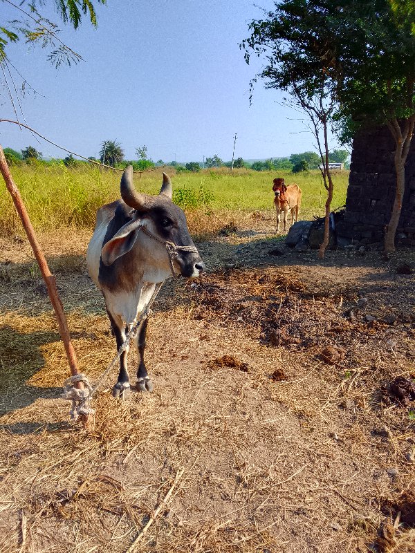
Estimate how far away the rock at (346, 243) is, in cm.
803.9
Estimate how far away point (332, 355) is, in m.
3.98
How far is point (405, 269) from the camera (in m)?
6.01
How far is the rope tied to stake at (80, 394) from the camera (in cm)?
255.3
